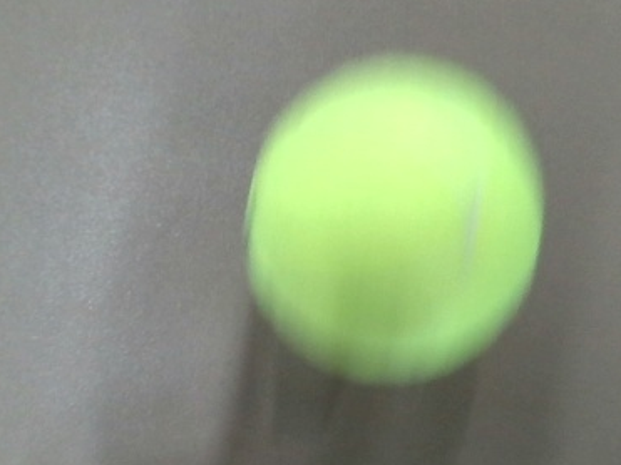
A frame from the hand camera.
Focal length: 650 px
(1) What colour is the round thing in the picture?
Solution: Bright yellow-green
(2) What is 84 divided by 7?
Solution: 12
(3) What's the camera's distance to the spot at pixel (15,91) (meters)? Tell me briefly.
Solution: The spot at pixel (15,91) sits 0.166m from the camera.
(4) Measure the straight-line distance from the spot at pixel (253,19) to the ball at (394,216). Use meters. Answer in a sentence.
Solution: Going straight from the spot at pixel (253,19) to the ball at (394,216) covers 0.070m.
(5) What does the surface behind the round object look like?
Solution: A plain, smooth grey surface
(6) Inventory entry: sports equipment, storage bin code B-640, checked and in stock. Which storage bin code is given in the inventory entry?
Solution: The storage bin code is B-640.
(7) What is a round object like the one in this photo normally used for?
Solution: Playing games, such as tennis
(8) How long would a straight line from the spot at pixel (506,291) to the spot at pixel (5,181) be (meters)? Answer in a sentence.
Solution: The vector from the spot at pixel (506,291) to the spot at pixel (5,181) has a length of 0.126m.
